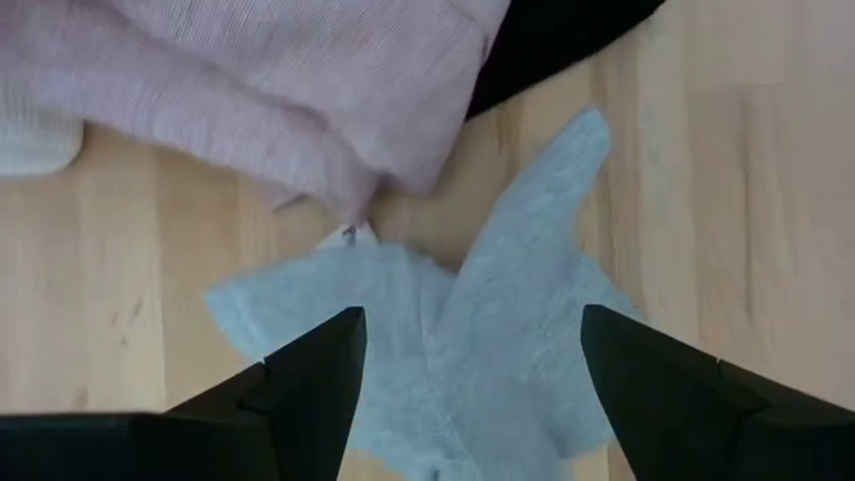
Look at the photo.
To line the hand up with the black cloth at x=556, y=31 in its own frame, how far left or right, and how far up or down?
Right: 4.8 cm and up: 8.1 cm.

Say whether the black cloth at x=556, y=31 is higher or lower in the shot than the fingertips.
Higher.

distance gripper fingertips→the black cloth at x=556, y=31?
~15.9 cm.

